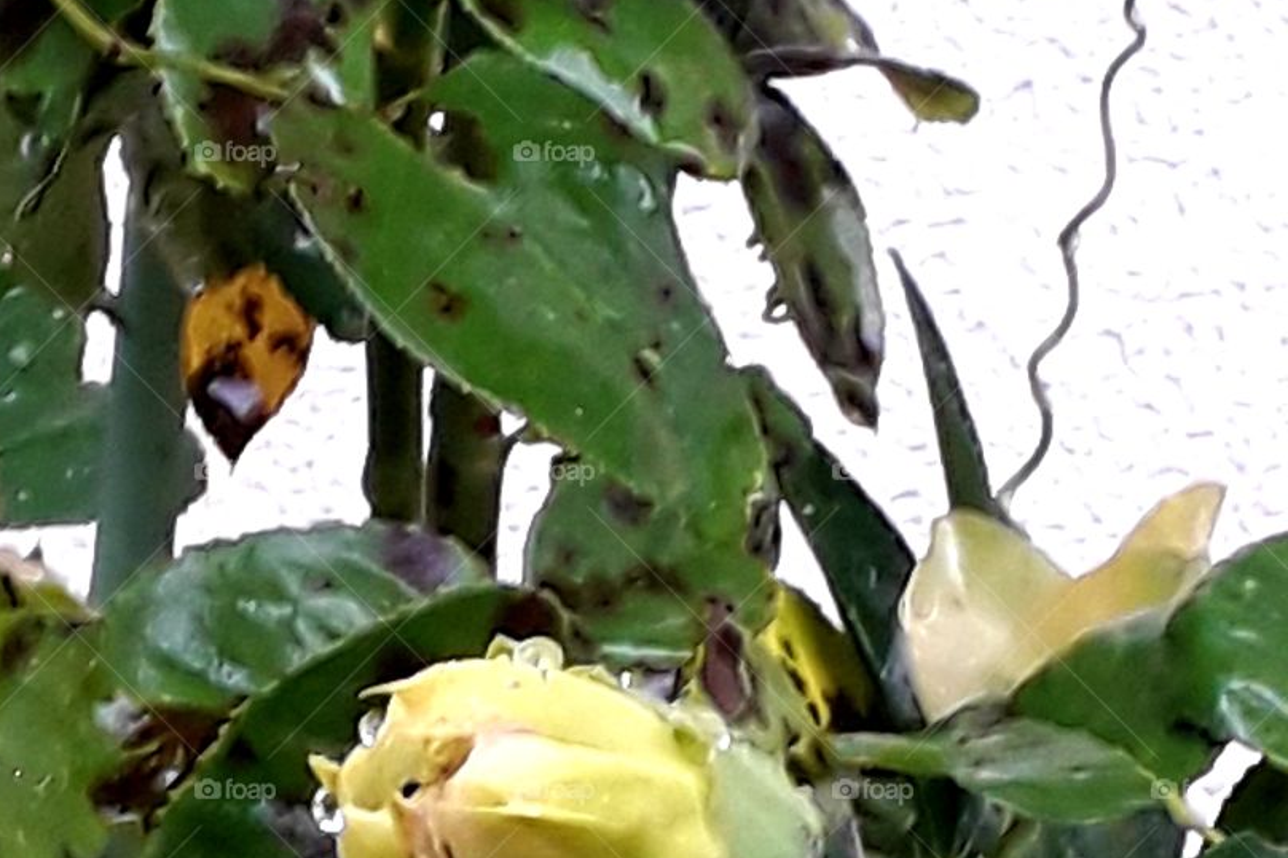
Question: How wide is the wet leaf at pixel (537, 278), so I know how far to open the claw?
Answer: It measures about 3.3 cm.

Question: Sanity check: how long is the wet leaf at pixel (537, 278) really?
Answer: around 6.8 cm

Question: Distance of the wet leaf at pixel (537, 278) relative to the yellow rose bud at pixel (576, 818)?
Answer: It comes to 7.1 cm.

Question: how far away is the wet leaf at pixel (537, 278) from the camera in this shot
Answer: About 35.4 cm from the camera.

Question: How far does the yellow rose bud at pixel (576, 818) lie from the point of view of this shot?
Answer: 31.4 cm, roughly.

